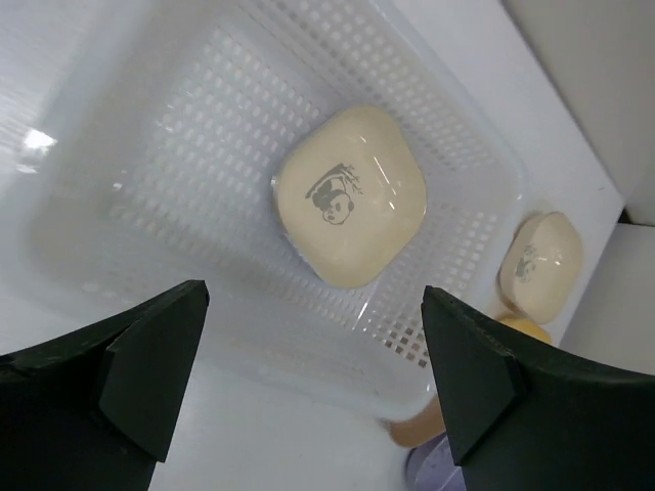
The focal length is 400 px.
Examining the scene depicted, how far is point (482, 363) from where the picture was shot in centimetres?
9.2

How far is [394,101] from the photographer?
1.152 ft

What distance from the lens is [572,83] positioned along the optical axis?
1.694ft

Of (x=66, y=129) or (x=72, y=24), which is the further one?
(x=72, y=24)

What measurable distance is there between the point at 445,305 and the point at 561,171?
1.873 feet

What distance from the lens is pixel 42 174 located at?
0.195 meters

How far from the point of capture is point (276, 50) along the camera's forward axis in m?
0.337

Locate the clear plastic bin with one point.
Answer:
(194,174)

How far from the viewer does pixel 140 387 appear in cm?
10.1

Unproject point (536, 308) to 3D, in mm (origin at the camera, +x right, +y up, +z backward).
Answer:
(308, -87, -587)

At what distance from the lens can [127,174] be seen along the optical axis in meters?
0.301

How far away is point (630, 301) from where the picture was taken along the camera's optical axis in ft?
2.190

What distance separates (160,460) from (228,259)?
24.7cm

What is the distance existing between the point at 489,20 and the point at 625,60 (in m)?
0.158

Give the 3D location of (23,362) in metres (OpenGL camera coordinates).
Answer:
(-0.056, -0.021, -0.073)

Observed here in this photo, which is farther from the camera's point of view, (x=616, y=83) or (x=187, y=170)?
(x=616, y=83)

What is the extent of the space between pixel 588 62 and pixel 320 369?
1.574 feet

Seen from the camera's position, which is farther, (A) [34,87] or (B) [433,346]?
(A) [34,87]
